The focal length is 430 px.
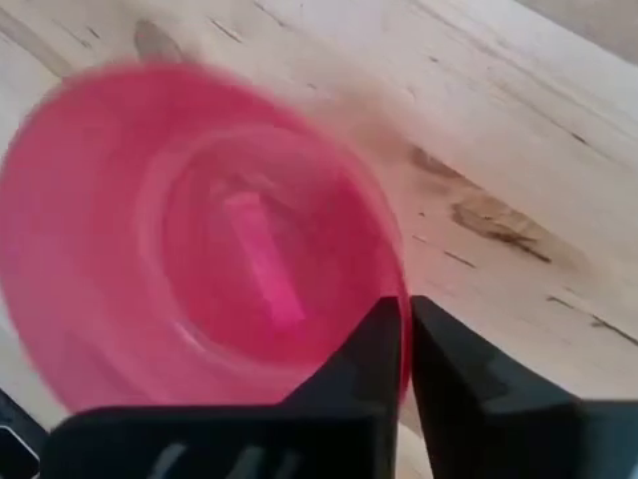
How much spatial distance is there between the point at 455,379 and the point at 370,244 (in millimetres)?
62

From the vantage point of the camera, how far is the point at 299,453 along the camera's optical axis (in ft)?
0.117

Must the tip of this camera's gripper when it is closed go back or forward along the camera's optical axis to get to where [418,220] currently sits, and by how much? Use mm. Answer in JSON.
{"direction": "forward", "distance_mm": 23}

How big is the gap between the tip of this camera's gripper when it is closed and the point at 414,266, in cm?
3.1

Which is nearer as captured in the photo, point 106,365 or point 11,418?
point 106,365

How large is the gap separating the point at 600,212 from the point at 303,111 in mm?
92

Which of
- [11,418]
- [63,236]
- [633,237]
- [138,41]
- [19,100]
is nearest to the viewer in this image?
[633,237]

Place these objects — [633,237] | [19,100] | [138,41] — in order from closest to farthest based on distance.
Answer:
[633,237], [138,41], [19,100]

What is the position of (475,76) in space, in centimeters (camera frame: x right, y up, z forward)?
(4.2, 4.4, 11.1)

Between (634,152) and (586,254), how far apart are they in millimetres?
29

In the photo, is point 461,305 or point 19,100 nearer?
point 461,305

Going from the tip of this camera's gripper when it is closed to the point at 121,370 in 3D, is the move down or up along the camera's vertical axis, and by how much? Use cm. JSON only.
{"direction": "down", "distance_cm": 2.0}

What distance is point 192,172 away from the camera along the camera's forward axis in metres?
0.126

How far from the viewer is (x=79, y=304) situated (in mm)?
132

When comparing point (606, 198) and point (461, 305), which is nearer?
point (606, 198)

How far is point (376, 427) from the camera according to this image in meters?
0.036

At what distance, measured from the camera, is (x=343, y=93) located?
0.430 ft

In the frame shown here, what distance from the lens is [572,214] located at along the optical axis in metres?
0.109

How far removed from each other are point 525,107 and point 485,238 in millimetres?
38

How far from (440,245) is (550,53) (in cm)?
5.9

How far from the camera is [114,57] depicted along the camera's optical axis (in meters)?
0.172

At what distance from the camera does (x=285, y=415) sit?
3.5 cm

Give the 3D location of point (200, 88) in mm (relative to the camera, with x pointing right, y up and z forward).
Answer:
(-31, 39, 115)

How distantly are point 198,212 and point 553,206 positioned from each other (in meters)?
0.100

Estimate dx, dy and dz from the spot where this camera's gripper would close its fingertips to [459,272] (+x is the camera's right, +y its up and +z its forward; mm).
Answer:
(21, 9, 21)

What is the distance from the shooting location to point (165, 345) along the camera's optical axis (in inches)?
5.28

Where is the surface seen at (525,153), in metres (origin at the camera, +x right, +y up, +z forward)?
(0.056, 0.023, 0.110)
